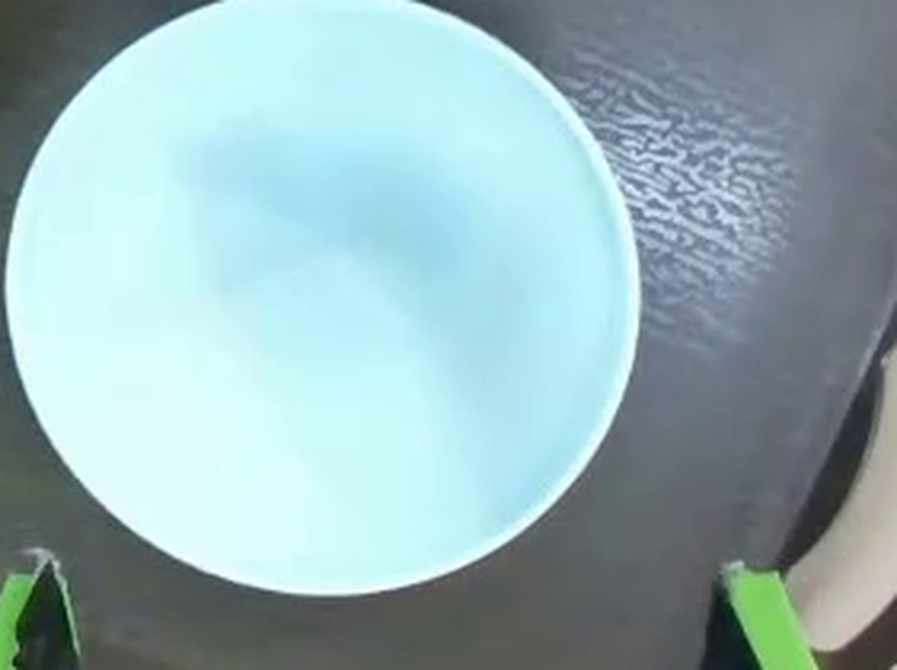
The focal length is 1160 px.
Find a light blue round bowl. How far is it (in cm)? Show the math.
Location: (327, 279)
Edges: (102, 70), (544, 512)
Span in the image = sqrt((544 - 102)**2 + (512 - 70)**2) = 625 px
Physical span ~ 11.3 cm
Depth = focal length * physical span / span in the image = 1160 * 11.3 / 625 = 21.0 cm
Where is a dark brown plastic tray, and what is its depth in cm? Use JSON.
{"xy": [837, 62], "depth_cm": 24.2}
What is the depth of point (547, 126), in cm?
19.5
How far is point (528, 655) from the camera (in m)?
0.28
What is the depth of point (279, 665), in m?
0.29
